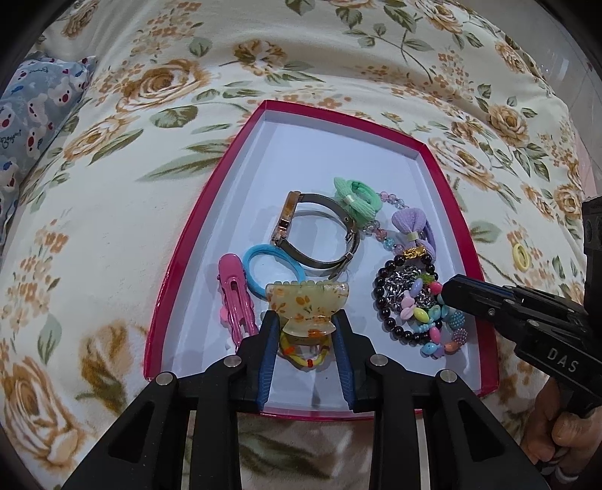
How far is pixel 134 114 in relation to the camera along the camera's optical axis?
0.827ft

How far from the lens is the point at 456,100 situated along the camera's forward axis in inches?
14.91

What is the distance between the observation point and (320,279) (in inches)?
5.87

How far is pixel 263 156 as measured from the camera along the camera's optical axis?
0.676 ft

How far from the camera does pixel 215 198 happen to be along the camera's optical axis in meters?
0.15

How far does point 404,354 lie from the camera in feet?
0.43

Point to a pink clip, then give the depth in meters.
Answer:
(235,297), 0.123 meters

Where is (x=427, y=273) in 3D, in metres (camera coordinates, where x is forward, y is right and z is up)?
(0.152, 0.089, -0.011)

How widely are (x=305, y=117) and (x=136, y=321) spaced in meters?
0.27

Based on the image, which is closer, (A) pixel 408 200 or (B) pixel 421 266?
(B) pixel 421 266

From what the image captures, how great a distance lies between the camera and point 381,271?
0.15 meters

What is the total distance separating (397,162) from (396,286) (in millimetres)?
173

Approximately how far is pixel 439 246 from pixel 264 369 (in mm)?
185

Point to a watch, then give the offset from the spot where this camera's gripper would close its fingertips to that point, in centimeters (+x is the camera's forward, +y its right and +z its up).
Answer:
(312, 234), offset (3.7, 0.5, 5.2)

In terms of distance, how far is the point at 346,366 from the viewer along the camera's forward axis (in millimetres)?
80

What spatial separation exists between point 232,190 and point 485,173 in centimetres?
39.0

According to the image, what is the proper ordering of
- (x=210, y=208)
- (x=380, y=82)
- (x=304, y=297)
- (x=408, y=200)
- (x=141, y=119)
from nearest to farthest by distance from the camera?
1. (x=304, y=297)
2. (x=210, y=208)
3. (x=408, y=200)
4. (x=141, y=119)
5. (x=380, y=82)

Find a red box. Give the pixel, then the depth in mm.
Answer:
[193, 239], 128 mm

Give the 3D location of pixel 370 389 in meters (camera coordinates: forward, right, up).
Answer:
(0.067, 0.022, -0.044)

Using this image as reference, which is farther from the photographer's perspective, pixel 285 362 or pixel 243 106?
pixel 243 106
